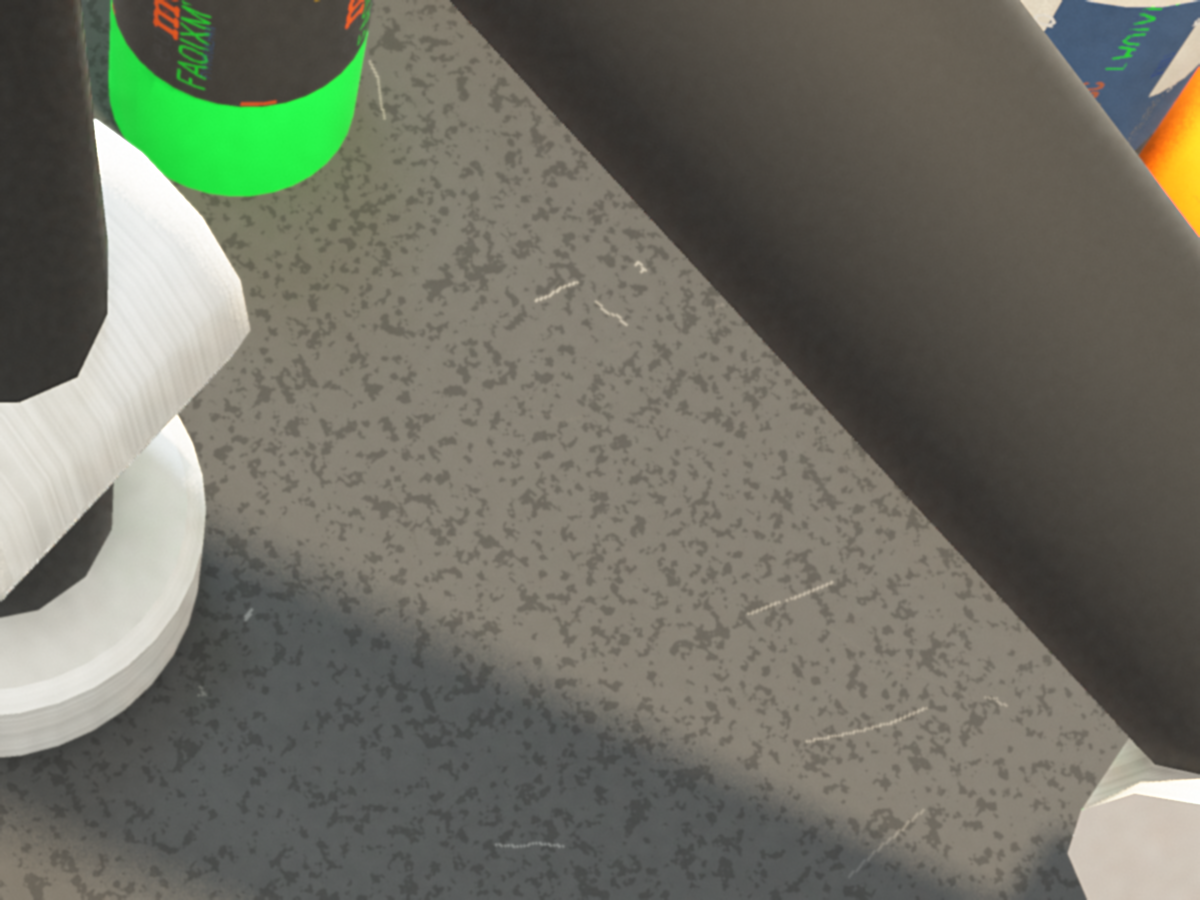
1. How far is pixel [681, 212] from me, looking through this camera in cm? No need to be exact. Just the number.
33
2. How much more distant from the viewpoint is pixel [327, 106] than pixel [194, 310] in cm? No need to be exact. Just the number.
13
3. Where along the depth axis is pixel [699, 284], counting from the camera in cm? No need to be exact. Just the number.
66
